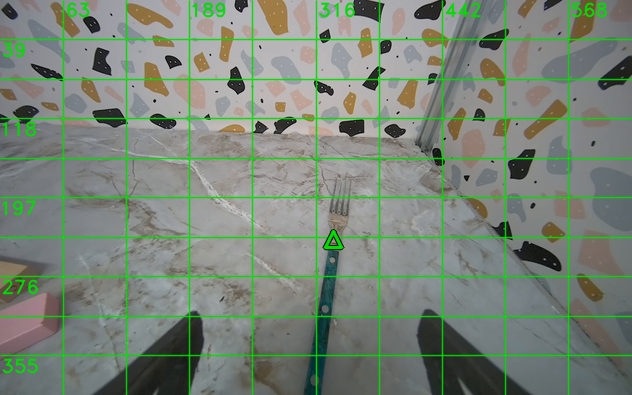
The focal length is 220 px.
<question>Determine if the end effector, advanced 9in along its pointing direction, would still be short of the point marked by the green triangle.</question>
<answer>no</answer>
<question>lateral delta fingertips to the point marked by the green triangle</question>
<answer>About 1in right, I think.</answer>
